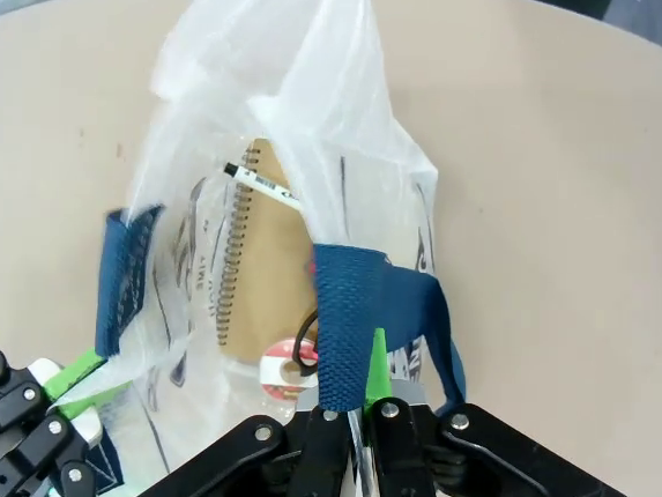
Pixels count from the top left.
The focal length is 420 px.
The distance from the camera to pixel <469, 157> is 0.358m.
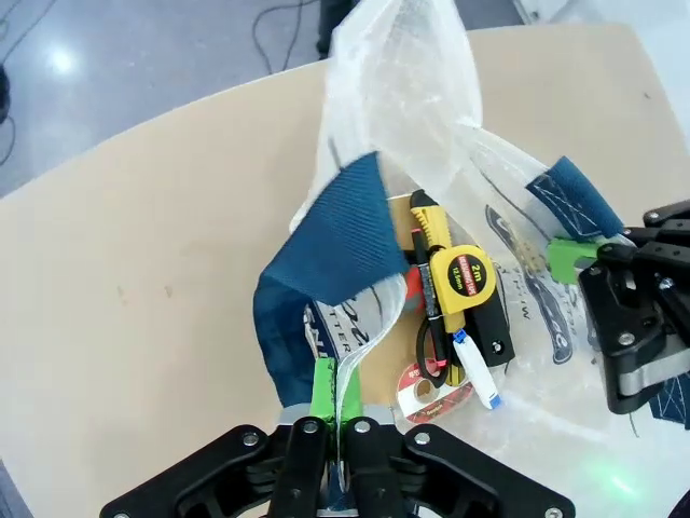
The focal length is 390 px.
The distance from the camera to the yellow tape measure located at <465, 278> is 0.312m.
